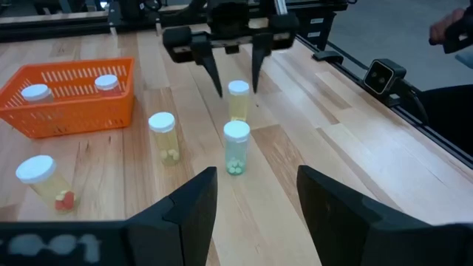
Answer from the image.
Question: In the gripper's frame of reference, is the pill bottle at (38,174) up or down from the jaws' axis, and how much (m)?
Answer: 0.042 m down

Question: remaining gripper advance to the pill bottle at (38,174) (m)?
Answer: 0.076 m

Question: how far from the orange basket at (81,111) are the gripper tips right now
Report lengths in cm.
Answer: 27.3 cm

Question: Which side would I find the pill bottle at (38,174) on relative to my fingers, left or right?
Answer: left

